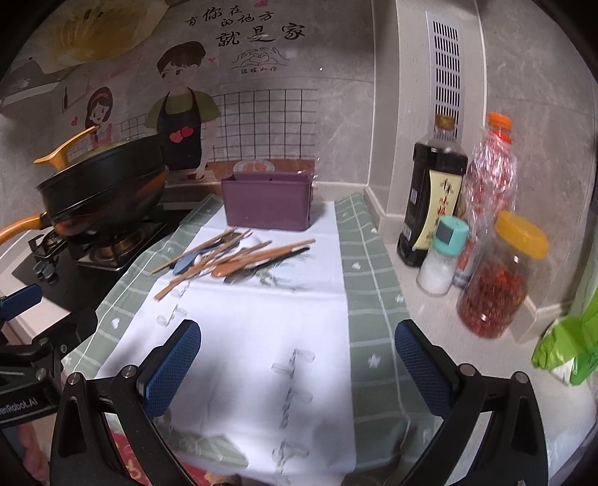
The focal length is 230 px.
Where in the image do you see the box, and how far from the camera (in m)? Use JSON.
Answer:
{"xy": [267, 200], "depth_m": 0.449}

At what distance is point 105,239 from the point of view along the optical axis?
1.117ft

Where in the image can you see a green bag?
[568,348]

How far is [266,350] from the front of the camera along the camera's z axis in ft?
0.800

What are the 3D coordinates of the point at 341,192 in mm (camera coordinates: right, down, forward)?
(119, -166, 603)

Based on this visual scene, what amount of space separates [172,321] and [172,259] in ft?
0.508

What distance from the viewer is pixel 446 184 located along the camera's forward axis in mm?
288

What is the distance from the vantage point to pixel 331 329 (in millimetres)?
264

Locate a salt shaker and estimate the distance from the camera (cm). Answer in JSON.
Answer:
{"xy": [443, 258], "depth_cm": 28.6}

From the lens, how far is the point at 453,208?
31.0 centimetres

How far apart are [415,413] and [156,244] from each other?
50.1 centimetres

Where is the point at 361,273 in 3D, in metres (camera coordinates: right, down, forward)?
(0.103, 0.032, 0.359)

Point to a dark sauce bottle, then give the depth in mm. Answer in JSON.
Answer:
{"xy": [430, 202], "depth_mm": 307}

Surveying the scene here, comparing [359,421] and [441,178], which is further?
[441,178]

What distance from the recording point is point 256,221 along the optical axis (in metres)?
0.479

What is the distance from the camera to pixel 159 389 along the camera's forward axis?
62 millimetres

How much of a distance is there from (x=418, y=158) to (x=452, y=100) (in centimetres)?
16.5

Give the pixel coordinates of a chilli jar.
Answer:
[501,280]

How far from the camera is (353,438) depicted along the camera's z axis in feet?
0.479

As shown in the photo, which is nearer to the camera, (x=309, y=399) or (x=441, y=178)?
(x=309, y=399)

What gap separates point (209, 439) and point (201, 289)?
0.720 feet

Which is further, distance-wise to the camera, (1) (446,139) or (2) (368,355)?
(1) (446,139)
